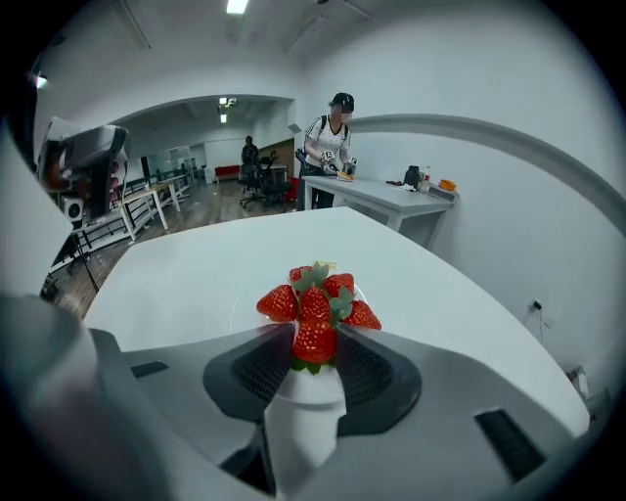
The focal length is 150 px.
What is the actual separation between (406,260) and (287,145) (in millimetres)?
4222

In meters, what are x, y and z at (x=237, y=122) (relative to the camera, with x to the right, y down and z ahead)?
(-3.090, -5.116, 4.474)

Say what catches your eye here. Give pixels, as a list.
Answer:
- green leafy cap [313, 368]

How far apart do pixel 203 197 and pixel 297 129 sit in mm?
3137

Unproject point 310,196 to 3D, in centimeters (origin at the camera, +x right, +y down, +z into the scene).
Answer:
(-3.1, -51.4, 137.5)

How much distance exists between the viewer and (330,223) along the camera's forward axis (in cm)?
35.8

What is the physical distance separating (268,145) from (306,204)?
179.50 inches

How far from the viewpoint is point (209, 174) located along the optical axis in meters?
5.138

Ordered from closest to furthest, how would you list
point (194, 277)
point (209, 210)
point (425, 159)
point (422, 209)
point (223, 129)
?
point (194, 277)
point (422, 209)
point (425, 159)
point (209, 210)
point (223, 129)

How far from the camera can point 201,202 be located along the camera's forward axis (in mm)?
3157

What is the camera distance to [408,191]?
1043 mm

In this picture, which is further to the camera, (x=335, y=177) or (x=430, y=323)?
(x=335, y=177)

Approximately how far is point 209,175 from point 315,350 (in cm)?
746.2

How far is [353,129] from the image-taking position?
1.707 meters

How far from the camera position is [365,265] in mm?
231

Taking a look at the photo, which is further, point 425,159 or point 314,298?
point 425,159

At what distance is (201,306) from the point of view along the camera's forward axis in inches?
5.81

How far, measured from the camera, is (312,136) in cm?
112.4
